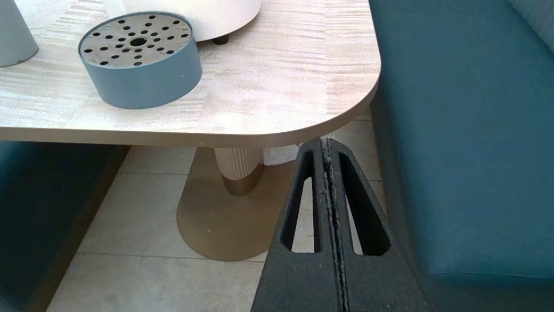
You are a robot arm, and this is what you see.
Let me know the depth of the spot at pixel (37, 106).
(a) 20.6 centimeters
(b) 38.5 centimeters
b
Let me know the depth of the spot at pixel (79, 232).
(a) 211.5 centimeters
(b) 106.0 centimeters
b
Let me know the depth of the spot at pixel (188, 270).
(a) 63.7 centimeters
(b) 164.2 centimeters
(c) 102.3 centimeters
c
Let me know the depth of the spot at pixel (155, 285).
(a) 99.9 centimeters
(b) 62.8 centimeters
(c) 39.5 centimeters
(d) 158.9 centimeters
a
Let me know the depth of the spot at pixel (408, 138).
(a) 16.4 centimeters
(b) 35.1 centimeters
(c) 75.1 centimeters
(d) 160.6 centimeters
c
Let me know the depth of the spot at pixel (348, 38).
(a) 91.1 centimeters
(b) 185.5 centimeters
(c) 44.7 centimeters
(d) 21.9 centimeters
c
